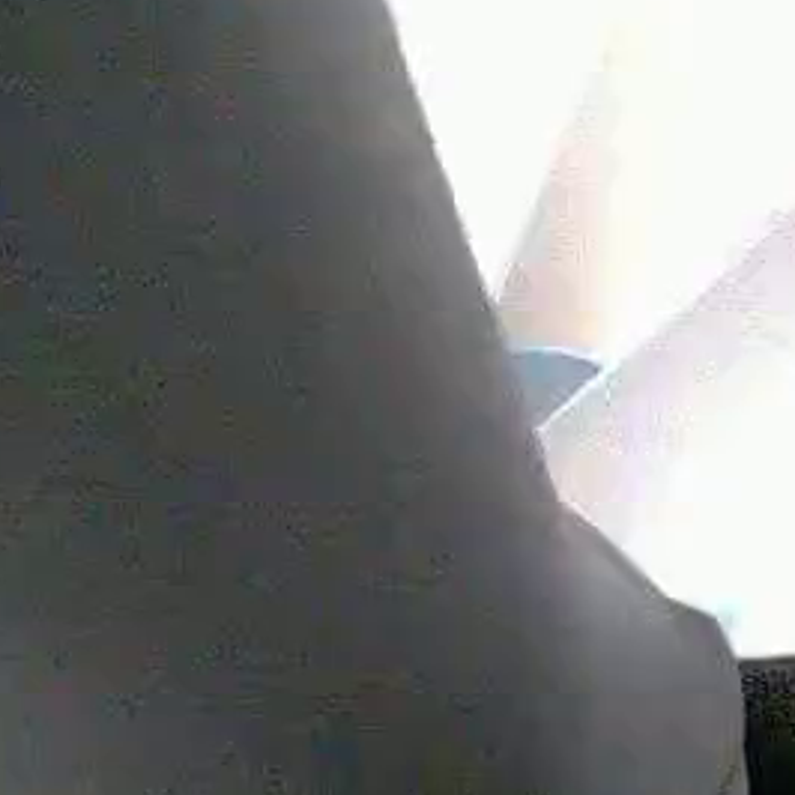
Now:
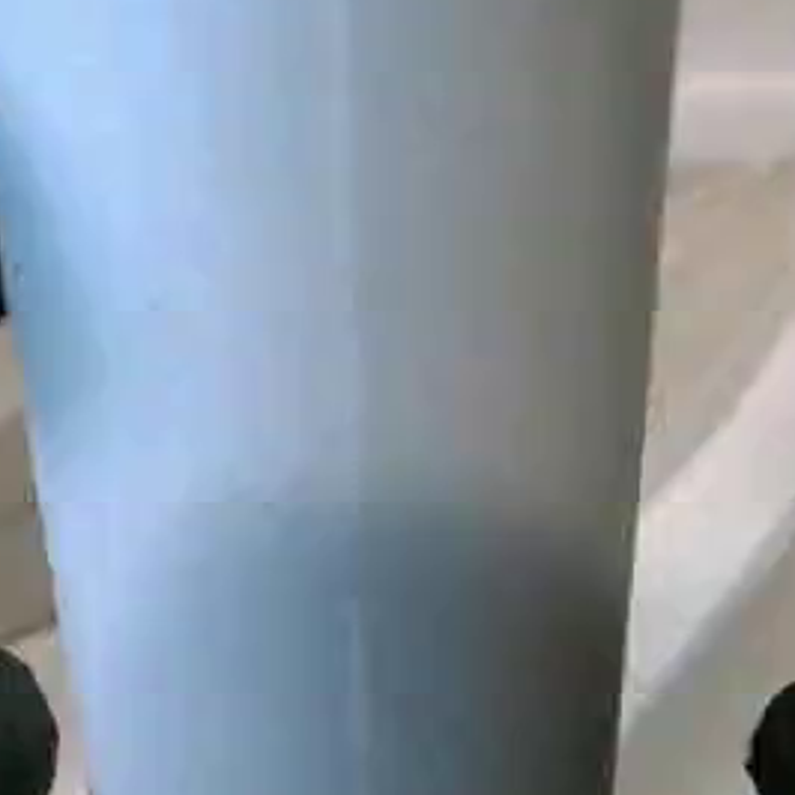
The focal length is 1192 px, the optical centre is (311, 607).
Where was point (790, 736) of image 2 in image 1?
on the gripper
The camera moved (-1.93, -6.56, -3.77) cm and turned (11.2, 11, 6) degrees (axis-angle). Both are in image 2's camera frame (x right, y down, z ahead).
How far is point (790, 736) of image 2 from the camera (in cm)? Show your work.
In image 1: it moves with the camera, so can't triangulate
Estimated depth ≈ 8.5 cm
